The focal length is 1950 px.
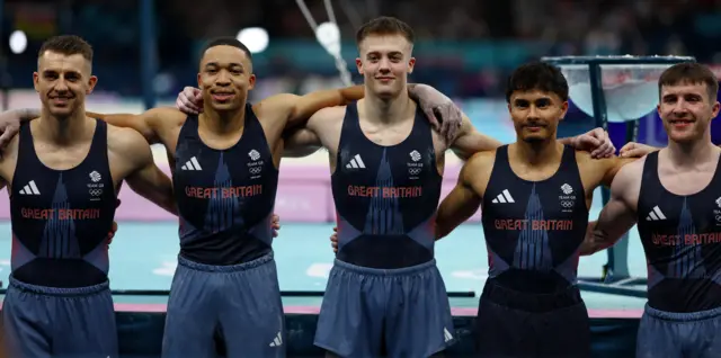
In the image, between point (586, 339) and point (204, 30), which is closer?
point (586, 339)

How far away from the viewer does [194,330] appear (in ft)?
25.5

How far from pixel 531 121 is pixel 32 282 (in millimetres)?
2068

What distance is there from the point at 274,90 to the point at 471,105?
3645 millimetres

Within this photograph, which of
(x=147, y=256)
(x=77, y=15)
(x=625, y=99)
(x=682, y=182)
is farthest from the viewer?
(x=77, y=15)

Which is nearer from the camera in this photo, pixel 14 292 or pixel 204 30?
pixel 14 292

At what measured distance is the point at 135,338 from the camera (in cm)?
973

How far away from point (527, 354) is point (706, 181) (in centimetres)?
95

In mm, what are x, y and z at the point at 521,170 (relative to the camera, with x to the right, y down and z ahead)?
(629, -33, 7652)

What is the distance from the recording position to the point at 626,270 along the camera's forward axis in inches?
449

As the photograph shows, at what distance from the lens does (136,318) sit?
9703 millimetres

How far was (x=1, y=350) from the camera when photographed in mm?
7672

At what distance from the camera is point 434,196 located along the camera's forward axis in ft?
26.0

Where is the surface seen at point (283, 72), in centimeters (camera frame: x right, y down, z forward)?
(-140, -193, 3537)

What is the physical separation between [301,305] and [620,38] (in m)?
25.6

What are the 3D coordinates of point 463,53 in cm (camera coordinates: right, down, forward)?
(193, -235, 3650)

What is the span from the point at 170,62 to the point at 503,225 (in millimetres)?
29335

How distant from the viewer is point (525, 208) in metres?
7.55

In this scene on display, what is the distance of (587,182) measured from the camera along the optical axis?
763cm

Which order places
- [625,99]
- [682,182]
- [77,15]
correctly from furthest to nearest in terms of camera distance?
1. [77,15]
2. [625,99]
3. [682,182]

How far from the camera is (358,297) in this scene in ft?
25.3

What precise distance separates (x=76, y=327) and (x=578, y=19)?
31242mm
